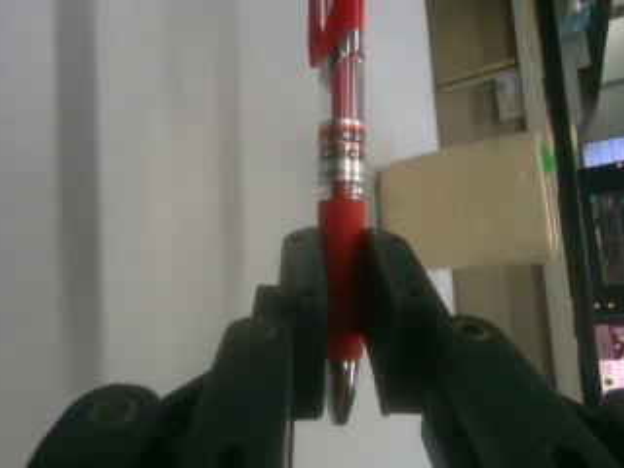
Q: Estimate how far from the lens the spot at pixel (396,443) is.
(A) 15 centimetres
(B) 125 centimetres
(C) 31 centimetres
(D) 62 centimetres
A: (C)
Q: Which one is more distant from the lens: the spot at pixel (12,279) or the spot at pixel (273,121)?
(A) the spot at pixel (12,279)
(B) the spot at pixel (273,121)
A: (B)
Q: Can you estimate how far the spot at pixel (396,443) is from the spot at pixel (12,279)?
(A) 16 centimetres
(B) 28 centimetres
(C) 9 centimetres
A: (B)
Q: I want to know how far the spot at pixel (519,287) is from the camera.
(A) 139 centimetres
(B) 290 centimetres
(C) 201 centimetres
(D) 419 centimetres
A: (A)
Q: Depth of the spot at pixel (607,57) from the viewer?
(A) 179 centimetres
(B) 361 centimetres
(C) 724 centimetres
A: (B)
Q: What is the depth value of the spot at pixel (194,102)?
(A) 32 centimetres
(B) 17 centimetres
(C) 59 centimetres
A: (B)
